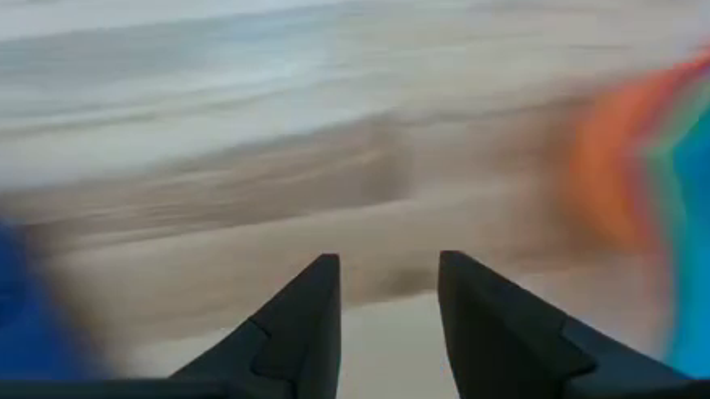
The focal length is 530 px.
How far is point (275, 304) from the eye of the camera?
0.080m

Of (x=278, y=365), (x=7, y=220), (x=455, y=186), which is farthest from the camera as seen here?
(x=455, y=186)

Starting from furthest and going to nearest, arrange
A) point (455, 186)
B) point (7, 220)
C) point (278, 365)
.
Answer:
point (455, 186), point (7, 220), point (278, 365)

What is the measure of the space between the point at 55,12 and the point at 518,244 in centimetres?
21.6

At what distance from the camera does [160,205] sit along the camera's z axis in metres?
0.207

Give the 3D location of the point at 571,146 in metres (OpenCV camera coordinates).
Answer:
(0.101, -0.025, 0.245)

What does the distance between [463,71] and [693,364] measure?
0.146 m

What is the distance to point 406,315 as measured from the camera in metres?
0.237

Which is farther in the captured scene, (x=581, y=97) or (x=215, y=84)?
(x=581, y=97)

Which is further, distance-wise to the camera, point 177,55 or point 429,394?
point 429,394

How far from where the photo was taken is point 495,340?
3.02 inches

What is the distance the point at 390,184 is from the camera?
0.228 m

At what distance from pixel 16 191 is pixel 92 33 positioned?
0.067 meters

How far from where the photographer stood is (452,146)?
232 millimetres

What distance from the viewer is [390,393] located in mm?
240

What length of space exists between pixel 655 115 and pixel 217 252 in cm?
17.5

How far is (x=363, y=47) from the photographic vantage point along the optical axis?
0.714 ft

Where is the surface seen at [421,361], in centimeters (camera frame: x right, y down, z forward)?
(3.0, 7.3, 24.1)

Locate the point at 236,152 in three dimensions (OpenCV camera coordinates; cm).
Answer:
(-4.8, -1.9, 21.1)

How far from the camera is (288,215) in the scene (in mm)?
219

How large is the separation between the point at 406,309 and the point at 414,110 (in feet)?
0.289

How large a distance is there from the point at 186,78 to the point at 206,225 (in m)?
0.059

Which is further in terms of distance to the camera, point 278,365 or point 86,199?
point 86,199
